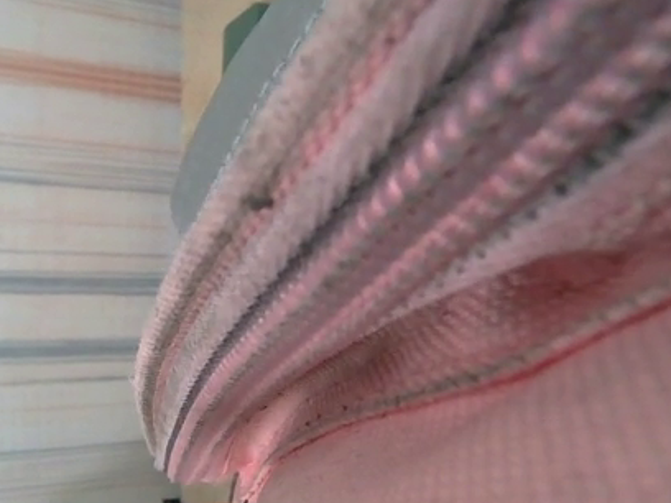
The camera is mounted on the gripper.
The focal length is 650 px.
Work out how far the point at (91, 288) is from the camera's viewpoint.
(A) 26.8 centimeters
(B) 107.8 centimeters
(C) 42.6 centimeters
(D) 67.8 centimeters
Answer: D
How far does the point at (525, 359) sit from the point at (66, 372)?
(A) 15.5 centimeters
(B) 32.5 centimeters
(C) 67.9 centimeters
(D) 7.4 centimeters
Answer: C
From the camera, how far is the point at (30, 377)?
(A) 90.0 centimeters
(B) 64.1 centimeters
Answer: B
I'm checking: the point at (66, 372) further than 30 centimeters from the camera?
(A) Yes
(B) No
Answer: A
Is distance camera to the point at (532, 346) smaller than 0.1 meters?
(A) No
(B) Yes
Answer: B
